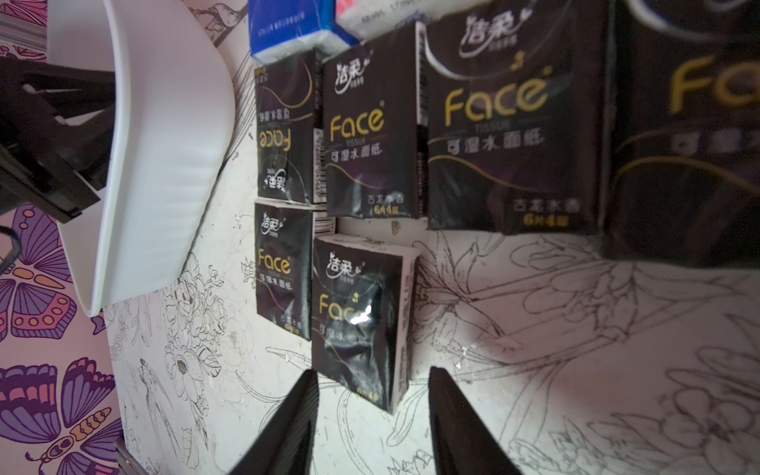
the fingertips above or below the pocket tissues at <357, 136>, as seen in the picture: below
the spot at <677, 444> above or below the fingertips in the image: below
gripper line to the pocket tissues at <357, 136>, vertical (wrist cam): 3 in up
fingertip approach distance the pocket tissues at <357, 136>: 2 in
